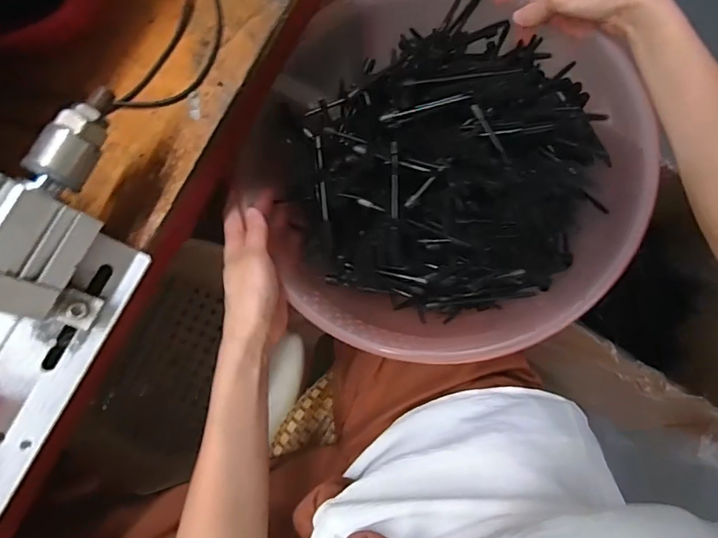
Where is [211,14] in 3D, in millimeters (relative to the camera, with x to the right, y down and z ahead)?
(-108, -191, 379)

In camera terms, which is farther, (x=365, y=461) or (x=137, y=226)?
(x=365, y=461)

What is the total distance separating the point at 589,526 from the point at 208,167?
38.1cm

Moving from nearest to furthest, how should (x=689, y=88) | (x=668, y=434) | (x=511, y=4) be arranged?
(x=689, y=88) < (x=511, y=4) < (x=668, y=434)

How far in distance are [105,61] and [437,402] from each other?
0.379 meters

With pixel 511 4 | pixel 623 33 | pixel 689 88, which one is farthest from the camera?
pixel 511 4

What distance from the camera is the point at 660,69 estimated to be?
353 mm

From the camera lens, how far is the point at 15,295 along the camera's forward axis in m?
0.284

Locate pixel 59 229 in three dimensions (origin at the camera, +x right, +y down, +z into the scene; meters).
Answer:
(-0.168, -0.022, 0.296)

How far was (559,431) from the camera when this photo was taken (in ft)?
1.272

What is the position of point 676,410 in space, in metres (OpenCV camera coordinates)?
(0.499, 0.223, 0.691)

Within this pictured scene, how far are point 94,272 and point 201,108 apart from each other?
13.8cm

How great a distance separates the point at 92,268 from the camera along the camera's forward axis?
342mm

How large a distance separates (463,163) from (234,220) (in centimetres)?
20.1

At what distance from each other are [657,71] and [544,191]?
0.126 m

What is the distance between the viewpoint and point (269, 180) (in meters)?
0.453

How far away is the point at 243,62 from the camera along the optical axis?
376 mm

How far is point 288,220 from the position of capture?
0.462 m

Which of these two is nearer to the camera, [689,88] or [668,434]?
[689,88]

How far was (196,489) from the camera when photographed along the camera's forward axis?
1.178ft

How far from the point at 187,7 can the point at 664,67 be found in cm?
36.8

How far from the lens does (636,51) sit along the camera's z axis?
36.6cm

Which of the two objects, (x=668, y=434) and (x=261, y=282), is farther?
(x=668, y=434)
